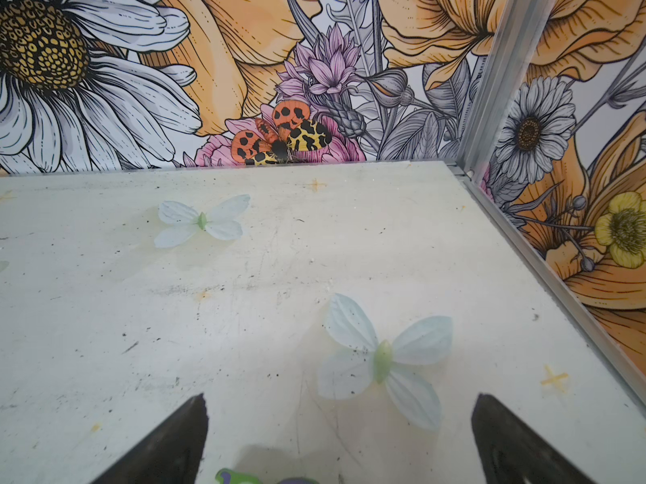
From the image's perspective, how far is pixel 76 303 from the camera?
24.2 cm

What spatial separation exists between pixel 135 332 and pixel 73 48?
33.5 cm

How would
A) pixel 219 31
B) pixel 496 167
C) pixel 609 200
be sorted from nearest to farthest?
pixel 609 200, pixel 219 31, pixel 496 167

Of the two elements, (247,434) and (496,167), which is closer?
(247,434)

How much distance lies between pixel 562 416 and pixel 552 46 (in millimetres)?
369

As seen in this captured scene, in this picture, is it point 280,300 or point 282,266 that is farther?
point 282,266

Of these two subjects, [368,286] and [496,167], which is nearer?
[368,286]

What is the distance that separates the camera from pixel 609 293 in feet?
0.821

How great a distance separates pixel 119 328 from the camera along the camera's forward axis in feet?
0.733

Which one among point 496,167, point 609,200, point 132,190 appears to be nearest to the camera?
point 609,200

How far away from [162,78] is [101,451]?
378 mm

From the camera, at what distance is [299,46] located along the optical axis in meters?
0.355

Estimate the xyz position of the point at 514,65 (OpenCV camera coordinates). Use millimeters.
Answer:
(255, -219, 353)

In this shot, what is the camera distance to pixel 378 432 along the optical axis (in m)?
0.163

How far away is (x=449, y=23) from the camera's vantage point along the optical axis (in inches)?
13.66

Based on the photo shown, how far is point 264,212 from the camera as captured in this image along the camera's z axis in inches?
12.89

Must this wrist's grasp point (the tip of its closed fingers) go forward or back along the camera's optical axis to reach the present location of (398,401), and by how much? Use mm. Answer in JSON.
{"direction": "forward", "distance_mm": 83}

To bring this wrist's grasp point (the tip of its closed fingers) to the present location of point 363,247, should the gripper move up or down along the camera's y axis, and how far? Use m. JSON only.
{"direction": "up", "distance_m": 0.048}

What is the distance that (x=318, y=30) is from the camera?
0.345 m

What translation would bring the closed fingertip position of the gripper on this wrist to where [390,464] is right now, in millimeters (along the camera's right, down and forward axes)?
(34, 68, 59)

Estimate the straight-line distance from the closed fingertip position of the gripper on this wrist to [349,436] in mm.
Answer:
92

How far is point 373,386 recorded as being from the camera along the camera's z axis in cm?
18.3

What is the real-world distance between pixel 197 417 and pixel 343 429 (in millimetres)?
112

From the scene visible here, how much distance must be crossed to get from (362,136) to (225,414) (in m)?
0.387

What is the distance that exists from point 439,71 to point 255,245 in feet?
1.113

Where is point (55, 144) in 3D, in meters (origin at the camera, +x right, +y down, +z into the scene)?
(-0.372, -0.127, 0.413)

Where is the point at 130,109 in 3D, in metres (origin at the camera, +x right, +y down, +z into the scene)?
(-0.254, -0.165, 0.389)
